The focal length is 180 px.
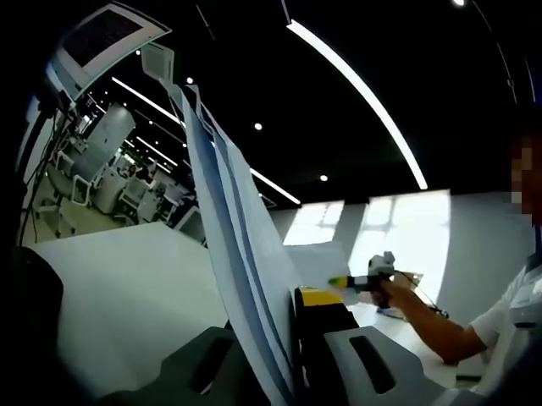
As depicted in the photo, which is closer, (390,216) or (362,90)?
(362,90)

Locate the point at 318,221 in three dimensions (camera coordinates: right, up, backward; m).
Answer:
(0.769, -0.443, -4.414)

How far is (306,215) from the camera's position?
496.6 cm

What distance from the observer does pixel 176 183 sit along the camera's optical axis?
2626 mm

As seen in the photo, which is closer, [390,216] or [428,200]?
[428,200]

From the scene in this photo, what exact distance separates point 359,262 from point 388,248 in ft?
1.887

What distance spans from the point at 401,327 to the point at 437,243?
206.2 cm

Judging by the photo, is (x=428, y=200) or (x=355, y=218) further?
(x=355, y=218)

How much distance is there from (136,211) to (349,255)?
415.1cm

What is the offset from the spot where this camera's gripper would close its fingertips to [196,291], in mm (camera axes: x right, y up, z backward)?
(-170, -117, -154)

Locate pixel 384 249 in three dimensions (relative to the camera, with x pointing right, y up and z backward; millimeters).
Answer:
(1622, -765, -2611)

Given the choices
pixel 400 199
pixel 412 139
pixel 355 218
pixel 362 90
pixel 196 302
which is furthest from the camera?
pixel 355 218

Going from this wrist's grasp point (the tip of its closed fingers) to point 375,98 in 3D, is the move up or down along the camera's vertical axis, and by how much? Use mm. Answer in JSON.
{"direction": "up", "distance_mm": 1111}

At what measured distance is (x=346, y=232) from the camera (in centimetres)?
347.1

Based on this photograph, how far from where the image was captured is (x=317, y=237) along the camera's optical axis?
160.70 inches

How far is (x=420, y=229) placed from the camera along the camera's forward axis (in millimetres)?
2224

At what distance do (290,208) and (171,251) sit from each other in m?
5.413

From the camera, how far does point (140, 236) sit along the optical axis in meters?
0.353

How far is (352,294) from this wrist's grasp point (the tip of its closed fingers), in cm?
37.3

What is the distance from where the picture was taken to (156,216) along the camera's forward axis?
2926 millimetres

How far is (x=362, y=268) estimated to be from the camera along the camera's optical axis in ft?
8.938

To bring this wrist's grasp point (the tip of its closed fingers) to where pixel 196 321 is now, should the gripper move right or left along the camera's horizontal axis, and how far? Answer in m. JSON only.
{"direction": "left", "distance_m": 0.116}

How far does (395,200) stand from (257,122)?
291.4 centimetres

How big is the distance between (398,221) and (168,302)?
127.74 inches

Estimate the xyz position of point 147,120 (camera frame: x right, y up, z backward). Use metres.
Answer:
(-4.633, 2.755, -4.067)

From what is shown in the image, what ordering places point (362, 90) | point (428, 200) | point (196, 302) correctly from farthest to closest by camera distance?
point (428, 200), point (362, 90), point (196, 302)

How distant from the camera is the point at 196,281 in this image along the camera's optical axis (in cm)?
33.1
